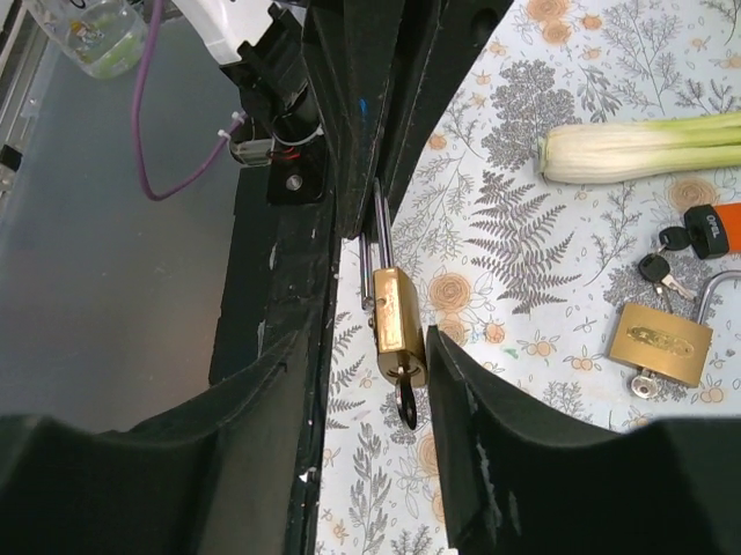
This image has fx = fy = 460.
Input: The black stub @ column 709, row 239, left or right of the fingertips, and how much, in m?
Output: Right 0.282 m
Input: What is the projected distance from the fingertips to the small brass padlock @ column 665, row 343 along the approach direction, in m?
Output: 0.114 m
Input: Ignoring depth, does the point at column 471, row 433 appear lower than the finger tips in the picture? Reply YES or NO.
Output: YES
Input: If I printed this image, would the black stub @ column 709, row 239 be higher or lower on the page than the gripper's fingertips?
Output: Higher
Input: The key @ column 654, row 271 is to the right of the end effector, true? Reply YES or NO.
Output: YES
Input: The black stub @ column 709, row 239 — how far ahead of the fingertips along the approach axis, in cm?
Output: 18.8 cm
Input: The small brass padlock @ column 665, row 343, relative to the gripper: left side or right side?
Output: Right
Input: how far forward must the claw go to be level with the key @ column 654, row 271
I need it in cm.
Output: 17.6 cm
